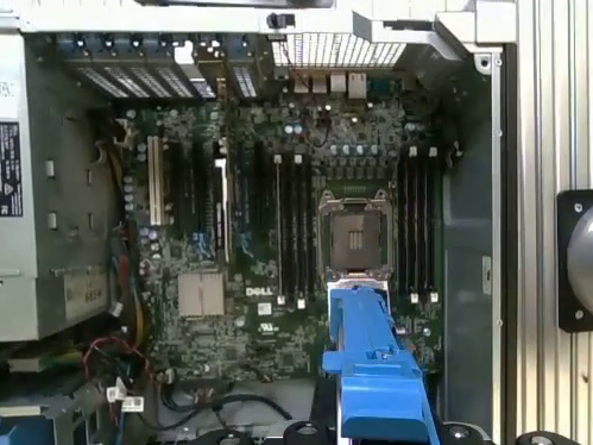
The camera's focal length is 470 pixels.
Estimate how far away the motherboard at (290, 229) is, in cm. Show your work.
Real size ≈ 30.9 cm
Opposite edges: (137, 238), (441, 222)
Apparent size = √((441 − 137)² + (238 − 222)²) = 304 px
Distance from the camera = focal length × real size / apparent size = 470 × 30.9 / 304 = 47.8 cm
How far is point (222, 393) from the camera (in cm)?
48.4
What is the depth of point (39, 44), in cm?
31.9
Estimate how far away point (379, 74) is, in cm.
45.1
